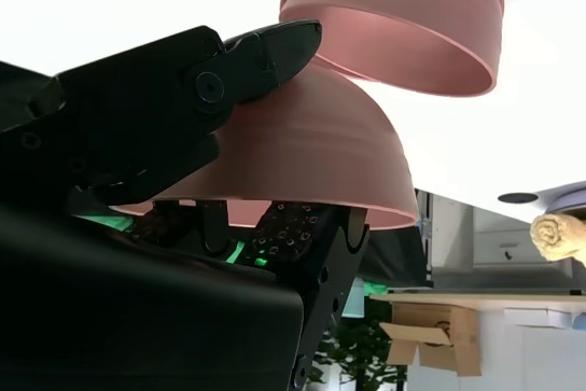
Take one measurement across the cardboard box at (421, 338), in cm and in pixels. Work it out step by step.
Actual size ≈ 39.1 cm
Opposite edges: (390, 337), (479, 342)
Size in the image = √((479 - 390)² + (342 - 337)²) = 89 px
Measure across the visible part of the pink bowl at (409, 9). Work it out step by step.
Actual size ≈ 10.1 cm
Opposite edges: (281, 10), (502, 10)
Size in the image = 502 - 281 = 221 px
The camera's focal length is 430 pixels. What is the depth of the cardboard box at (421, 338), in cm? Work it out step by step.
Distance = focal length × actual size / size in the image = 430 × 39.1 / 89 = 188.9 cm
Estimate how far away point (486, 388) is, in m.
1.859
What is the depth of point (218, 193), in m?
0.124
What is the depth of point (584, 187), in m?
0.558
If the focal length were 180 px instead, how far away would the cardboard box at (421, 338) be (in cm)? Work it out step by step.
Distance = focal length × actual size / size in the image = 180 × 39.1 / 89 = 79.1 cm
